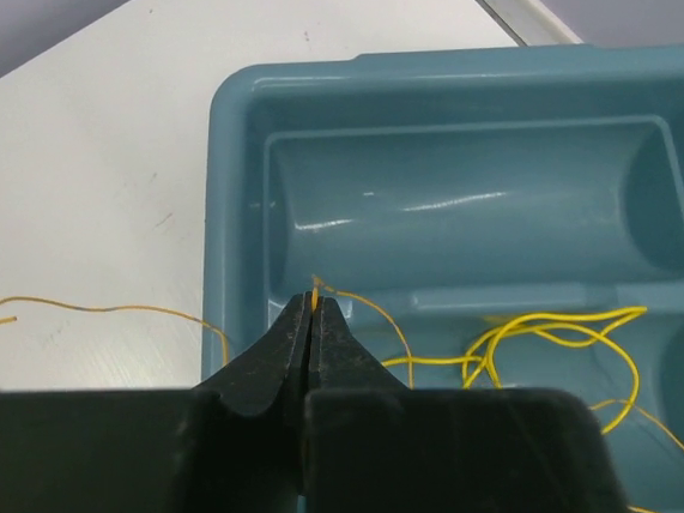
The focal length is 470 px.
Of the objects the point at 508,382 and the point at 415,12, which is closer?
the point at 508,382

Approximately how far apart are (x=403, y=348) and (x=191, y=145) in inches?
8.53

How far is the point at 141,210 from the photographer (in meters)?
0.342

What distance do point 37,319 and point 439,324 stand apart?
276 millimetres

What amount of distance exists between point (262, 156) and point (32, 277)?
19.6cm

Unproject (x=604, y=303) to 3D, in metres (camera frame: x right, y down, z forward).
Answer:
(0.141, 0.025, 0.253)

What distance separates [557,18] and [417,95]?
200 mm

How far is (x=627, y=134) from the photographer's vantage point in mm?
302

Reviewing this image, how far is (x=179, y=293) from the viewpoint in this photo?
1.074 feet

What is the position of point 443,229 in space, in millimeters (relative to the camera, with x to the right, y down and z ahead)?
(69, -18, 321)

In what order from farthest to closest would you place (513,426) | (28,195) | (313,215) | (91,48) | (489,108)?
(91,48)
(28,195)
(313,215)
(489,108)
(513,426)

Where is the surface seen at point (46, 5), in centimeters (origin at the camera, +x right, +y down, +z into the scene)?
(-23.8, -20.2, 36.8)

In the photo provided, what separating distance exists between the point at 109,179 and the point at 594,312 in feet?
1.104

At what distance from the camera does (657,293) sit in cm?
26.9

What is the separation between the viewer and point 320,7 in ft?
1.242

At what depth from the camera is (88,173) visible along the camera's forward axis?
34.9cm

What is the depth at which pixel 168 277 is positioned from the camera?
12.99 inches

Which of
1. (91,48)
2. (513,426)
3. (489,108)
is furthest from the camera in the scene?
(91,48)

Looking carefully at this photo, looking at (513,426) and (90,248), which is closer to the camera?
(513,426)

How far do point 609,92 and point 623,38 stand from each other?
110mm

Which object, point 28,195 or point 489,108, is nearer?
point 489,108

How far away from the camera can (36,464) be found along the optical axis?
3.1 cm

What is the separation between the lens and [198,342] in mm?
319
